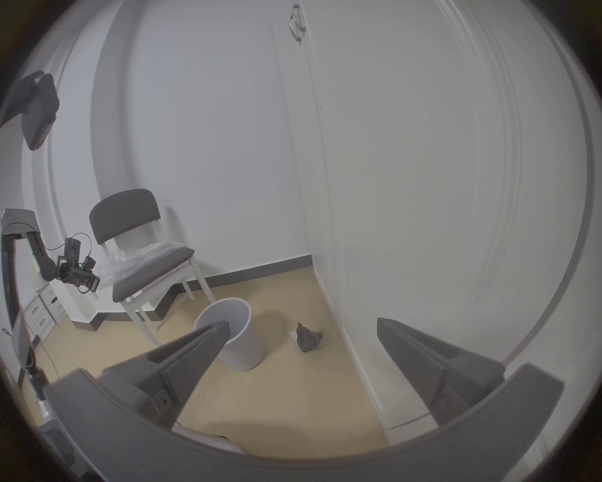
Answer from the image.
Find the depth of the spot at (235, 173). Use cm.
~85.2 centimetres
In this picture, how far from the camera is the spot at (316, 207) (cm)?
~53.9 centimetres
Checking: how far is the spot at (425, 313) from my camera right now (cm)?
~14.9 centimetres
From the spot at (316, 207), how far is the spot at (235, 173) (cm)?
~60.2 centimetres
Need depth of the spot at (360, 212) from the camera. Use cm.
~26.1 centimetres
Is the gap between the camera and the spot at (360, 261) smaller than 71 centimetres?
yes
